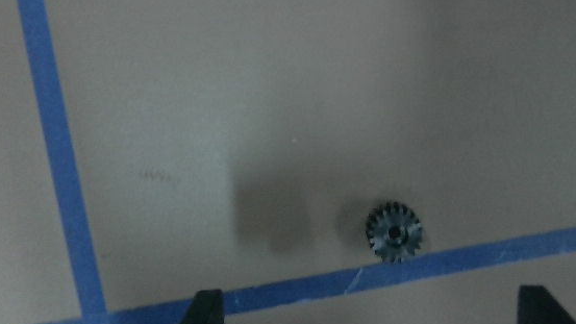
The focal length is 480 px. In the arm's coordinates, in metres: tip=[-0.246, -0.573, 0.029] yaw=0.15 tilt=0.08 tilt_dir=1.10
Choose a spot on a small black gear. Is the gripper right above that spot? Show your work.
Small black gear: pixel (393, 224)
Where the gripper would land: (356, 261)
Gap right in the image ~ 0.015 m
Gap up in the image ~ 0.017 m
Image right, in the arm's axes = (cos(yaw), sin(yaw)) = (cos(0.15), sin(0.15)) = (0.989, 0.149)
Image up, in the arm's axes = (-sin(yaw), cos(yaw)) = (-0.149, 0.989)
Move = gap right * image right + gap up * image up = 0.015 * (0.989, 0.149) + 0.017 * (-0.149, 0.989) = (0.012, 0.019) m
New position = tip + move = (-0.246, -0.573) + (0.012, 0.019) = (-0.234, -0.554) m
Length of the move = sqrt(0.012**2 + 0.019**2) = 0.022 m
Lined up (within 0.02 m)? 0.022 >= 0.02, so no
